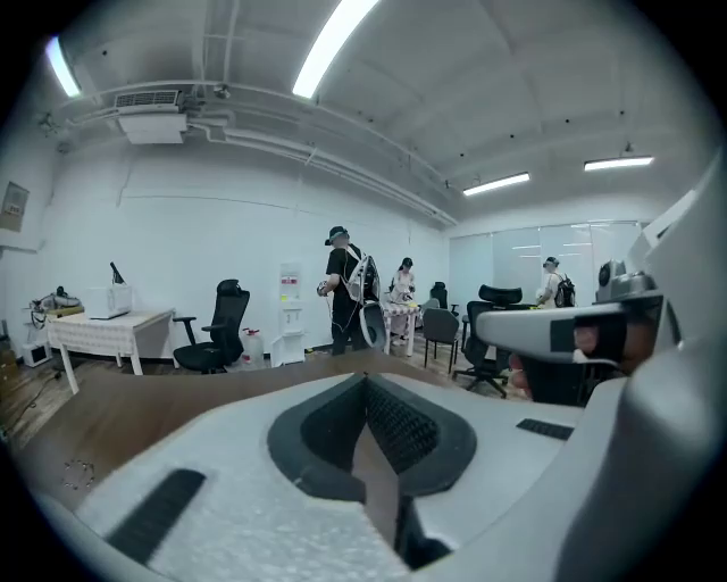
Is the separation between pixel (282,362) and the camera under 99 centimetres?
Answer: no
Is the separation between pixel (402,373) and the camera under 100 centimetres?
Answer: yes
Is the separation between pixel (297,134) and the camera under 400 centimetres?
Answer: yes
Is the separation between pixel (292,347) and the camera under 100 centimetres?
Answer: no
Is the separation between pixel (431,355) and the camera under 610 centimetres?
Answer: yes
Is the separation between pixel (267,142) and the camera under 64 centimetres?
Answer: no
